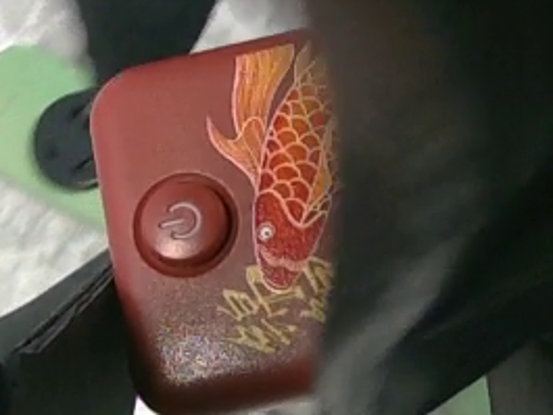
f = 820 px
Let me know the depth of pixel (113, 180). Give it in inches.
Around 4.9 inches.

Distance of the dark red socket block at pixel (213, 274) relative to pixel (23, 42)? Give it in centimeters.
Around 24.9 centimeters.

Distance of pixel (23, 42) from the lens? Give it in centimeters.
Around 33.7 centimeters.

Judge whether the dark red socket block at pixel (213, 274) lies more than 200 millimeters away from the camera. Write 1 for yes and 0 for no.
0

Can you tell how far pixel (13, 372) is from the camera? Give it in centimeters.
Around 9.2 centimeters.

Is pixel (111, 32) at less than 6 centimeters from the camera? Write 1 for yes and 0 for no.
0

